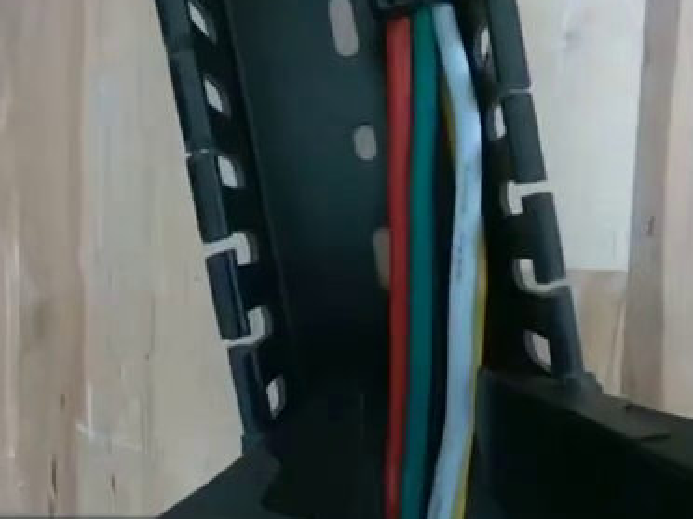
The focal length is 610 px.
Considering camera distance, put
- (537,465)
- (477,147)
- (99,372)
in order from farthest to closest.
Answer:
(99,372), (477,147), (537,465)

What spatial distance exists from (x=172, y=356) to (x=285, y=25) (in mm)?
75

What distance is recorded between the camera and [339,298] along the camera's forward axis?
0.125 m

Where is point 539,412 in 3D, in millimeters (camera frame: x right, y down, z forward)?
(26, 20, 79)

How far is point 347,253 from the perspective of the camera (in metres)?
0.125

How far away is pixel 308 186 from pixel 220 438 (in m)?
0.059

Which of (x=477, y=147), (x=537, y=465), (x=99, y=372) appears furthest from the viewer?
(x=99, y=372)

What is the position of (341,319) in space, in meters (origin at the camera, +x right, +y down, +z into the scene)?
(-0.001, 0.012, 0.125)

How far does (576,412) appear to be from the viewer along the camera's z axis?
0.073m

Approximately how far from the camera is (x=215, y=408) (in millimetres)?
134

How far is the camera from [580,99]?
0.128 metres

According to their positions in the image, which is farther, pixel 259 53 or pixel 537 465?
pixel 259 53

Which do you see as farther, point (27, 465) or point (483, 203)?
point (27, 465)

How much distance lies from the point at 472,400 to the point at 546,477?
0.037m

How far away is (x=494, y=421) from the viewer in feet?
0.306

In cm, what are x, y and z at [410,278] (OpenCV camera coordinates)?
(1.3, 0.4, 11.7)

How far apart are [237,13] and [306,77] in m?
0.019

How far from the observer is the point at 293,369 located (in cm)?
12.4

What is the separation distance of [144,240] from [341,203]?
0.147 feet

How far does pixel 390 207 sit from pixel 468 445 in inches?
1.90

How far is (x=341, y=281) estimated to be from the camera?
0.410 feet

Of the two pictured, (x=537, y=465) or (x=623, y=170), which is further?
(x=623, y=170)

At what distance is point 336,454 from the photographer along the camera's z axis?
71 millimetres
